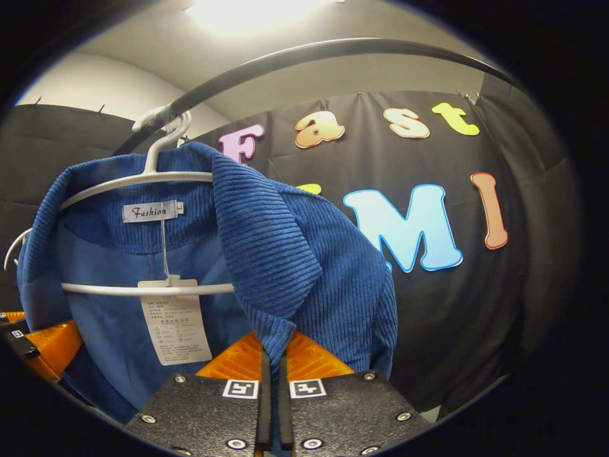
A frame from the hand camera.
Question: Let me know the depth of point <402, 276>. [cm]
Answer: Approximately 52.7 cm.

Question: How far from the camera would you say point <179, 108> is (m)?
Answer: Maybe 0.117 m.

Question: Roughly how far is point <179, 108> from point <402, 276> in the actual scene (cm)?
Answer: Roughly 62.3 cm in a straight line.

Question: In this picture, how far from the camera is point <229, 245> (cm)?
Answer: About 10.7 cm.

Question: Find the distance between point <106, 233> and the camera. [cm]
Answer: Around 10.4 cm.

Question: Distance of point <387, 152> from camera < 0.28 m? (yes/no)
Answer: No

